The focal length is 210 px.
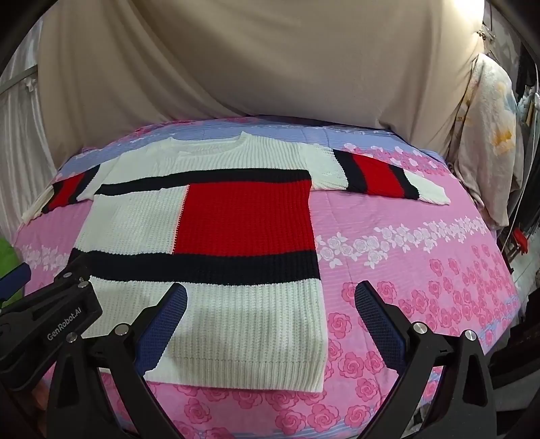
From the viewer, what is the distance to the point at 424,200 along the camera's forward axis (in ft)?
1.42

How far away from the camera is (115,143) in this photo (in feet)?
1.95

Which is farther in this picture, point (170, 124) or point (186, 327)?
point (170, 124)

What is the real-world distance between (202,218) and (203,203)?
0.04m

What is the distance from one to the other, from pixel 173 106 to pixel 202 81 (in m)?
0.16

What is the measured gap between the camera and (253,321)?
0.24 metres

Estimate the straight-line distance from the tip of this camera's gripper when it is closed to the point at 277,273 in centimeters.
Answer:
16.5

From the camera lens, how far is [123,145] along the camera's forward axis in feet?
1.86

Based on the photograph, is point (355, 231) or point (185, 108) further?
point (185, 108)

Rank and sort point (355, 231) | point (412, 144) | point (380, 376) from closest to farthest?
1. point (380, 376)
2. point (355, 231)
3. point (412, 144)

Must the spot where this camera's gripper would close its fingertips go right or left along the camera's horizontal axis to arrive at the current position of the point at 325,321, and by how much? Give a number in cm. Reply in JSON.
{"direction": "right", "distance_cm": 6.8}

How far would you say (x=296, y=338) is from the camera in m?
0.23

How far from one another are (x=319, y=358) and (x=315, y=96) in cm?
72.5

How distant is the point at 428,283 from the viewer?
11.70 inches

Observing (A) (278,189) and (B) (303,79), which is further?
(B) (303,79)

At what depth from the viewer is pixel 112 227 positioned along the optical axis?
32.1cm

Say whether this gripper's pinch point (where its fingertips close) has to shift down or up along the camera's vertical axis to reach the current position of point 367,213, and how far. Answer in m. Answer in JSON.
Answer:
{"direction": "up", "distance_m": 0.064}

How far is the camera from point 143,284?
26.0 cm

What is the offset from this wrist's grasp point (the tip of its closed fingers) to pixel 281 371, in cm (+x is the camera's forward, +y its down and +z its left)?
(6.7, 12.8, -1.0)

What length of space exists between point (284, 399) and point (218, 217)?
0.981 ft

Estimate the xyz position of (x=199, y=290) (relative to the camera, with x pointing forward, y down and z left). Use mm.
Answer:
(263, 87, 98)

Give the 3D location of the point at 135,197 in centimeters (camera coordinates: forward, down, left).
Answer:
(37.9, -6.5, 29.3)

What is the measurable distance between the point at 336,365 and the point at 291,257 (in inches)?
6.72

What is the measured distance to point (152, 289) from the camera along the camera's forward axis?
0.847 feet

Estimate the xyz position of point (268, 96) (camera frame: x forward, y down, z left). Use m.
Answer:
(0.611, -0.443, 0.008)

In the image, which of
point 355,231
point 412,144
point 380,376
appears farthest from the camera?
point 412,144

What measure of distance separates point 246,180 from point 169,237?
19.8cm
